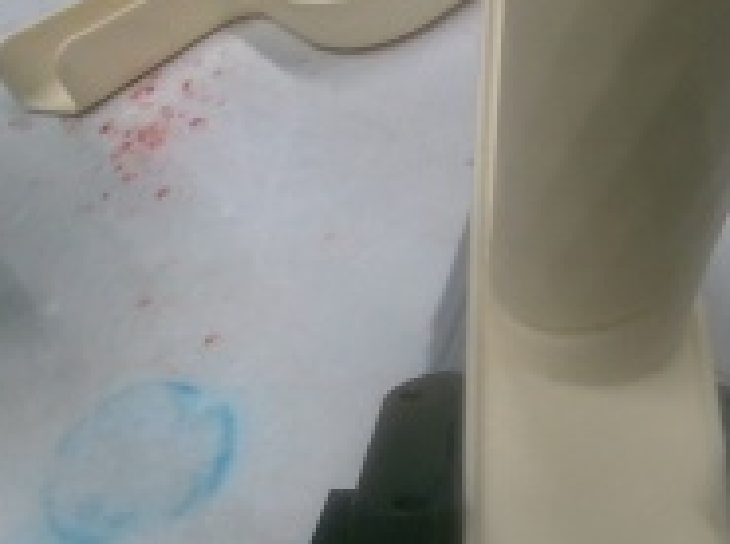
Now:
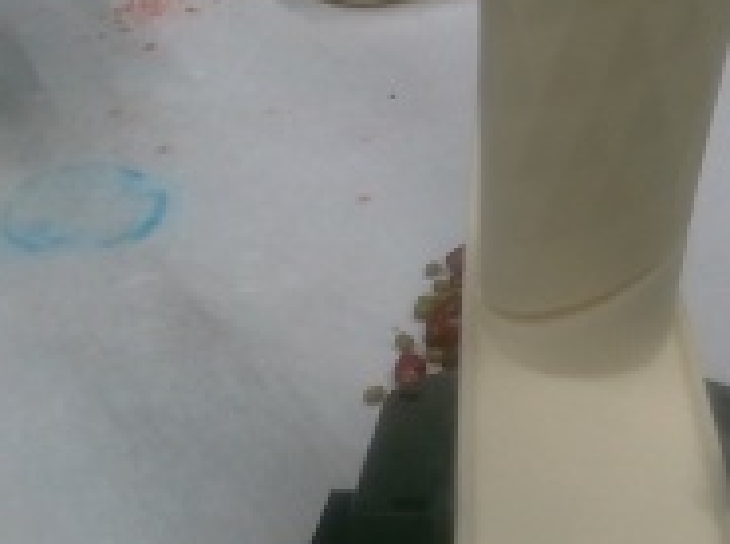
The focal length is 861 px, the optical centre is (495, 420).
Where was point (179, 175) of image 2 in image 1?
[240, 372]
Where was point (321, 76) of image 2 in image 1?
[375, 163]
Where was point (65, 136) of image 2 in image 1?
[93, 356]
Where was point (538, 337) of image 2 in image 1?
moved
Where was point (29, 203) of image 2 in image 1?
[72, 471]
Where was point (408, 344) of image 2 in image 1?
out of view
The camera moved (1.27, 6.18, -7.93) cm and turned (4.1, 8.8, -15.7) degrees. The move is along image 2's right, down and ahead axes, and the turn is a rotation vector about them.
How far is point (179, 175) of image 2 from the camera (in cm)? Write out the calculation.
In image 1: (240, 372)
Lens distortion: small
Corrected for the turn = (240, 372) rotated by (-4.1, -8.8, 15.7) degrees = (107, 342)
Parallax in y = 342 − 175 = 167 px
Pixels from centre = 342 − 420 = -78 px
Depth = (focal length × move down − pixels from centre × move ahead) / parallax = (861 × 6.18 − (-78) × (-7.93)) / 167 = (5320.98 − 618.54) / 167 = 4702.44 / 167 = 28.2 cm
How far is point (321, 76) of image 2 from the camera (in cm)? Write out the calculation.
In image 1: (375, 163)
Lens distortion: small
Corrected for the turn = (375, 163) rotated by (-4.1, -8.8, 15.7) degrees = (309, 181)
Parallax in y = 181 − 76 = 105 px
Pixels from centre = 181 − 420 = -239 px
Depth = (focal length × move down − pixels from centre × move ahead) / parallax = (861 × 6.18 − (-239) × (-7.93)) / 105 = (5320.98 − 1895.27) / 105 = 3425.71 / 105 = 32.6 cm
